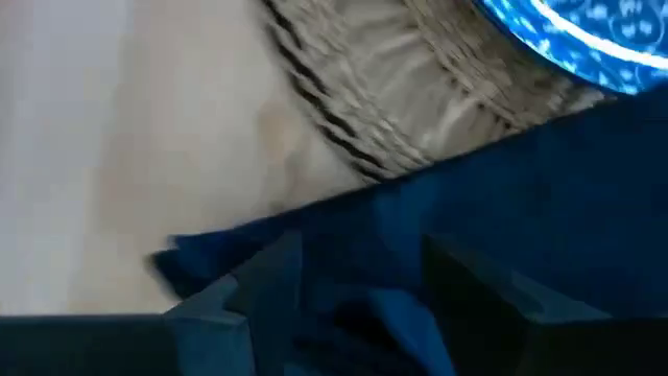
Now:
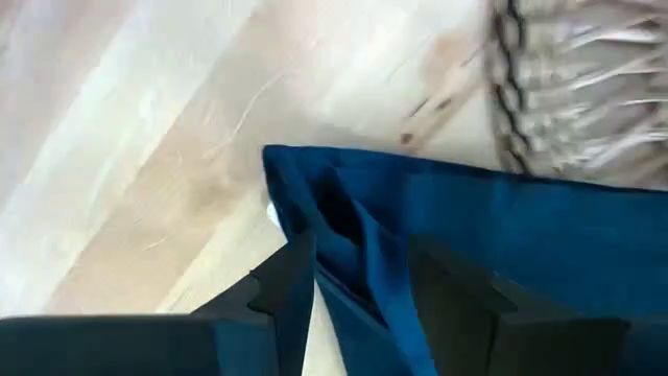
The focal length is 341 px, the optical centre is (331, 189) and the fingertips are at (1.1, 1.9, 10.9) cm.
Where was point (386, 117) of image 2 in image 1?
[248, 196]
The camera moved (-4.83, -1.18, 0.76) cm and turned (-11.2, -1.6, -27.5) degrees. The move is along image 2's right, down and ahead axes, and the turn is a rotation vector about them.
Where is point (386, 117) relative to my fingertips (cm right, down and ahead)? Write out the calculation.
Match in image 1: (248, 196)
Lens distortion: small
Without the rotation = (248, 196) rotated by (11.2, 1.6, 27.5) degrees = (278, 93)
Disparity in x = 278 − 386 = -108 px
Pixels from centre = 278 − 331 = -53 px
Depth = (focal length × move right − pixels from centre × move ahead) ÷ disparity = (341 × (-4.83) − (-53) × 0.76) ÷ (-108) = (-1647.03 − (-40.28)) ÷ (-108) = -1606.75 ÷ (-108) = 14.9 cm
Right of the camera = (x − centre x) × depth ÷ focal length = (386 − 331) × 14.9 ÷ 341 = 2.4 cm
Down from the camera = (y − centre y) × depth ÷ focal length = (117 − 189) × 14.9 ÷ 341 = -3.1 cm
From the fingertips = (right, down, depth) − fingertips = (2.4, -3.1, 14.9) − (1.1, 1.9, 10.9) = (1.3, -5.0, 4.0) cm
If I closed now, would that point be between the fingertips? no
